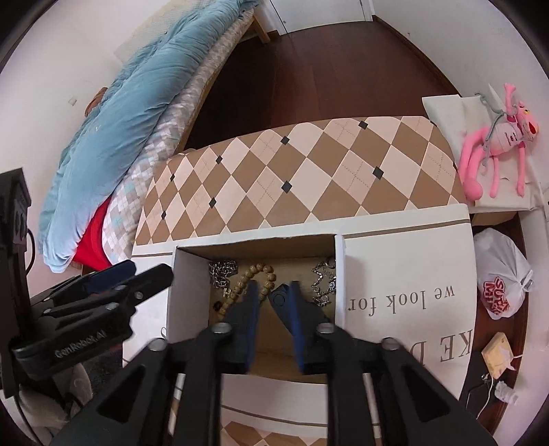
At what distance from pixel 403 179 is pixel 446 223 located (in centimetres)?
7.6

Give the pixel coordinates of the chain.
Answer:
[223, 271]

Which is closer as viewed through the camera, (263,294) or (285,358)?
(285,358)

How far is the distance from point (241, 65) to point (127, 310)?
75.55 inches

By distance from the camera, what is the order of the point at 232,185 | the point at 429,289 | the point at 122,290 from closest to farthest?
the point at 122,290
the point at 429,289
the point at 232,185

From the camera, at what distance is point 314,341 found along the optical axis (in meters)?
0.071

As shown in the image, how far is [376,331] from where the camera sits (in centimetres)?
18.4

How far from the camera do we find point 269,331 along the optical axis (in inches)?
8.90

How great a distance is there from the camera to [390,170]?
226 millimetres

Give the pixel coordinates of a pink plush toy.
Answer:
(494, 148)

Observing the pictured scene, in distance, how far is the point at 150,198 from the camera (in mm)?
401

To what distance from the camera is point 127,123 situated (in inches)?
15.28

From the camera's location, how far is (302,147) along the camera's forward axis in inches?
11.24

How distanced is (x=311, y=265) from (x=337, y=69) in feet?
4.179

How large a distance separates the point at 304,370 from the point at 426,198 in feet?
0.770

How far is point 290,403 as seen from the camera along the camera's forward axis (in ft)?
0.615

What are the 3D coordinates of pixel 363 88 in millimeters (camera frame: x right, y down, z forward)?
(466, -740, 823)

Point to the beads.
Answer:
[247, 278]

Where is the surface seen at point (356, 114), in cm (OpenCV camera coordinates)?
(37.9, -53.8, 79.5)

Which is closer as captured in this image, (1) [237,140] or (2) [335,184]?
(2) [335,184]
